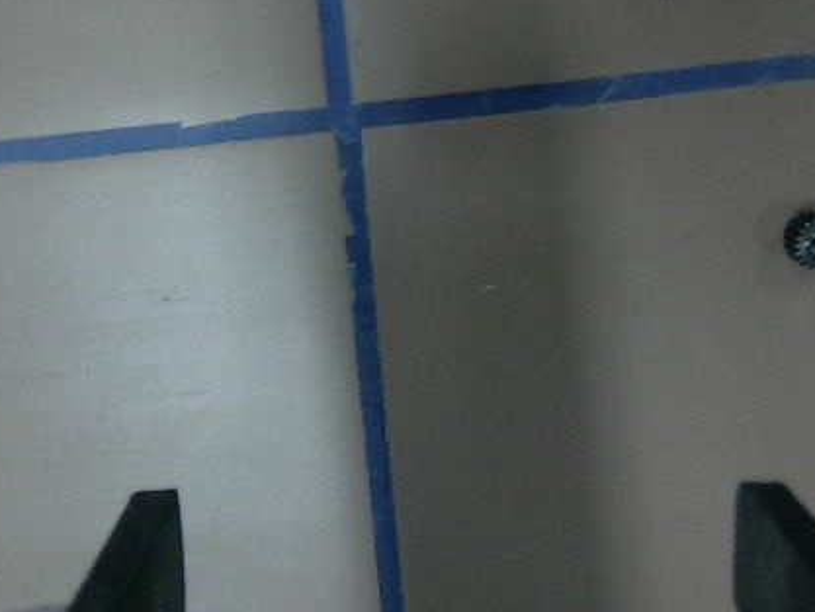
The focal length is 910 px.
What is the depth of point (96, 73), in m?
0.349
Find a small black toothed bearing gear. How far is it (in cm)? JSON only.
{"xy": [814, 233], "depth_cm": 36.0}
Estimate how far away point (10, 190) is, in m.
0.357
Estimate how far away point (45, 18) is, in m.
0.345
